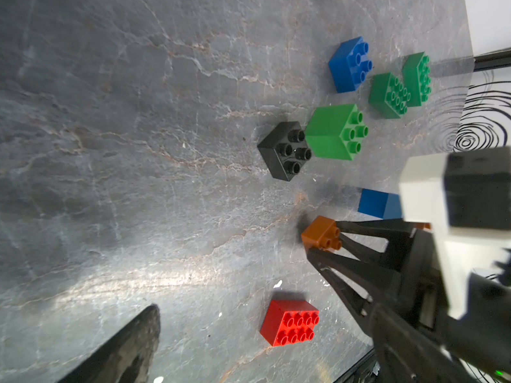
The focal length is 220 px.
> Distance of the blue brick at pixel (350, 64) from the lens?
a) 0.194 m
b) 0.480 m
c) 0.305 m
a) 0.194 m
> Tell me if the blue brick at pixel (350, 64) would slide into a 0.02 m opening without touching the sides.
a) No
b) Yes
a) No
